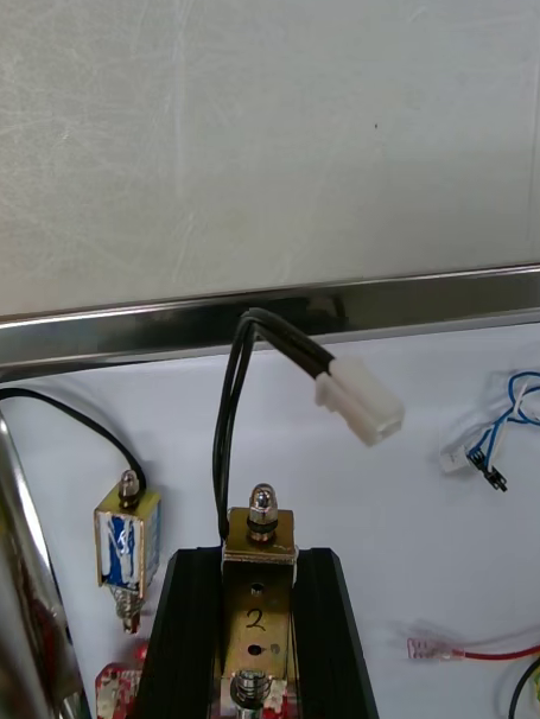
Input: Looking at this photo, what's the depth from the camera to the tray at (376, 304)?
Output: Roughly 11 cm.
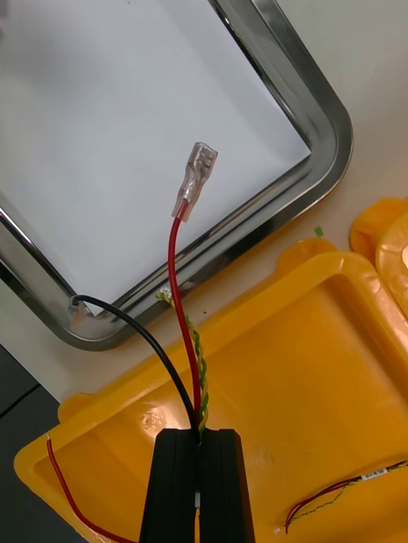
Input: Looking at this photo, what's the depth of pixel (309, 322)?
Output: Roughly 28 cm.
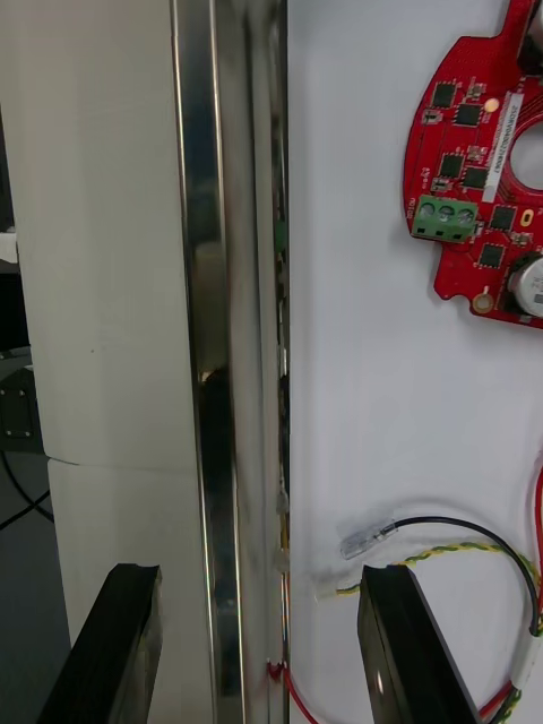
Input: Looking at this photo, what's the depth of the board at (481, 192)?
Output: Roughly 12 cm.
